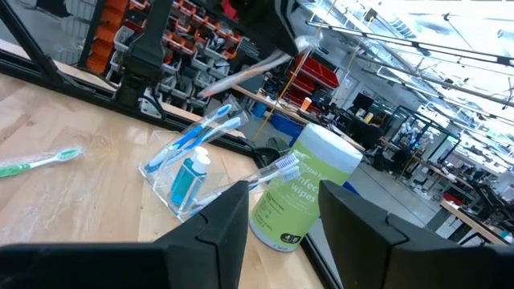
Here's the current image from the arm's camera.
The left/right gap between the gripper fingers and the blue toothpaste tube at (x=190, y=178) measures 11.5 cm left.
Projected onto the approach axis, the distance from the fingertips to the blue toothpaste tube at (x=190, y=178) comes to 25.8 cm.
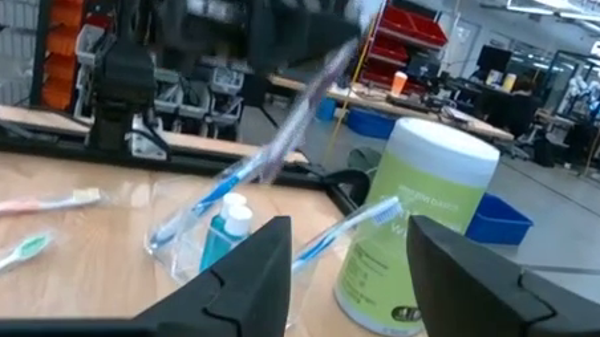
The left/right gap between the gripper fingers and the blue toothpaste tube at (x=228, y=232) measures 8.5 cm left.
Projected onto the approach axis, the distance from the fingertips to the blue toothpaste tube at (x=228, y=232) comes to 25.6 cm.
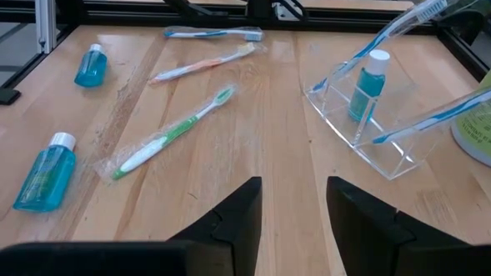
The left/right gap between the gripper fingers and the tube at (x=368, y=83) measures 10.5 cm right.
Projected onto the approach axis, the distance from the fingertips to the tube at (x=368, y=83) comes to 22.1 cm.
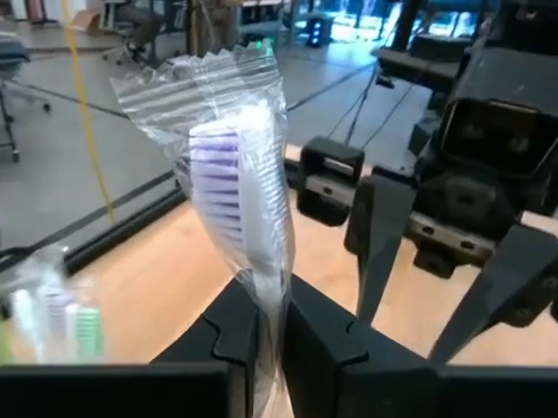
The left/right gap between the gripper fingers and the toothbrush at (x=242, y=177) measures 0.7 cm left.
